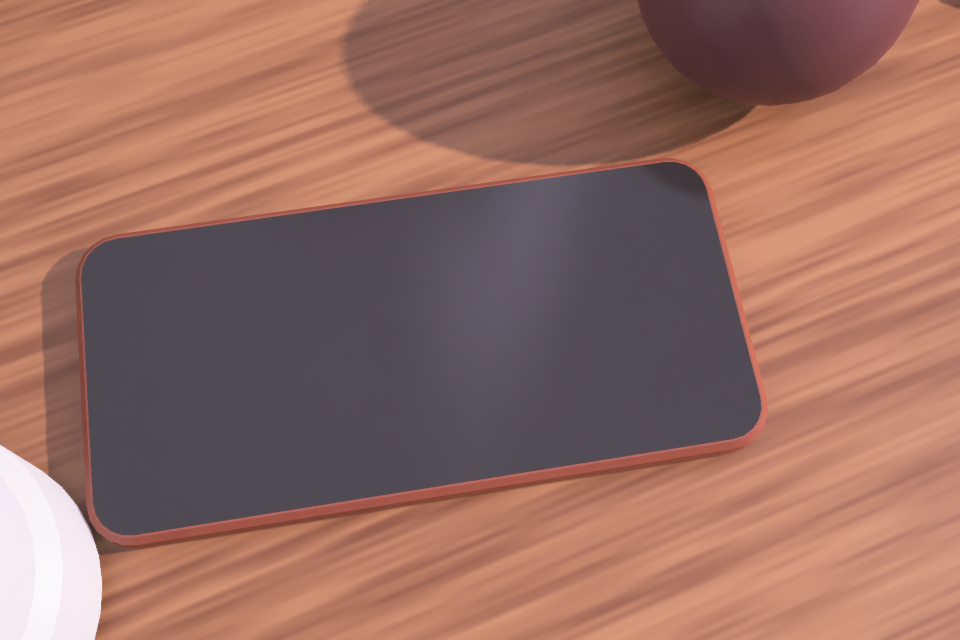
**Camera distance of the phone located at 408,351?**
About 27 cm

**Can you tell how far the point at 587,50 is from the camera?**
About 31 cm

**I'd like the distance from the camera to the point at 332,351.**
About 27 cm

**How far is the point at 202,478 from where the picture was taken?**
About 26 cm

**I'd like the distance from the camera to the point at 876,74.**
About 31 cm

